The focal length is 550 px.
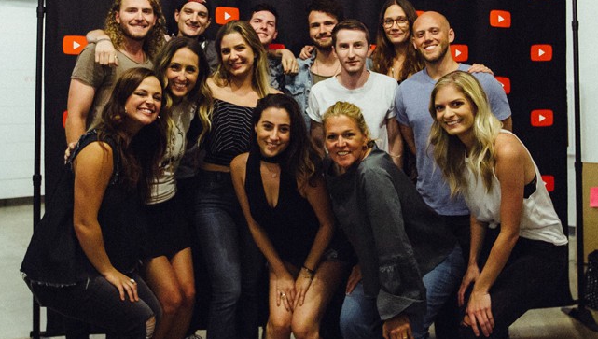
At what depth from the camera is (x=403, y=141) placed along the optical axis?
254cm

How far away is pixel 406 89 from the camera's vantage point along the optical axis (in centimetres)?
239

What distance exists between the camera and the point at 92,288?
6.20 ft

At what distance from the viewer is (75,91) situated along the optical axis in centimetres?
225

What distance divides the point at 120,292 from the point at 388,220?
0.97 m

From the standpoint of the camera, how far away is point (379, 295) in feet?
6.45

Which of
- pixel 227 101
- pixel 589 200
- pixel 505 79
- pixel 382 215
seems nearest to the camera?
pixel 382 215

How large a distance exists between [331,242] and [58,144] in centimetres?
144

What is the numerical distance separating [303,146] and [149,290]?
0.80 meters

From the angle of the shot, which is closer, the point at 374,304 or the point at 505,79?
the point at 374,304

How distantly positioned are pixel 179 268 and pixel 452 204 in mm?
1148

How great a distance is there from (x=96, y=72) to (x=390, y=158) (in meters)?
1.25

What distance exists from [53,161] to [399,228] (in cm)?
174

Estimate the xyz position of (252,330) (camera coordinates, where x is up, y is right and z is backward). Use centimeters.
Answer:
(-66, -19, -226)

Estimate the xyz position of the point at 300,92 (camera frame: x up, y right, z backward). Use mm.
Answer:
(370, 9, -2669)

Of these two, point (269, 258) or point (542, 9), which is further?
point (542, 9)

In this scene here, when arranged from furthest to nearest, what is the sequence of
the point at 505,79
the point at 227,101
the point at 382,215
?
the point at 505,79, the point at 227,101, the point at 382,215

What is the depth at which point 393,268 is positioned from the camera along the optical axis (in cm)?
192

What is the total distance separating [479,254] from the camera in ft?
7.01

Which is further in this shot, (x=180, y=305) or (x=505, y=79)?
(x=505, y=79)

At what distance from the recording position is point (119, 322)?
1934 millimetres

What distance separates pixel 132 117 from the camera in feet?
6.50

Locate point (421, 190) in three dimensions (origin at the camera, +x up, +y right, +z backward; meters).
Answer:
(-0.09, 0.53, -2.40)
